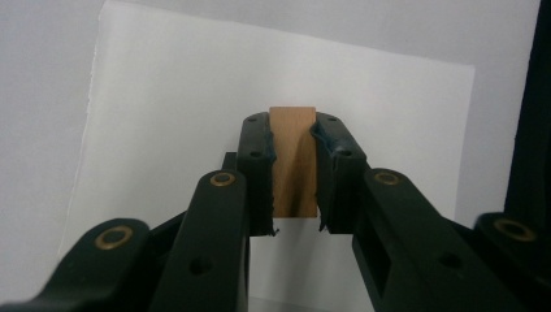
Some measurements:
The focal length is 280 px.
Farther one, point <56, 51> or point <131, 233>?

point <56, 51>

Could you work out the distance between the wooden block @ <295, 159> and point <133, 56> (cm)?

7.9 cm

What's farther from the viewpoint: point <268, 204> or point <133, 56>?

point <133, 56>

Camera-to-wooden block @ <295, 159> range (cm)?

10.1 cm

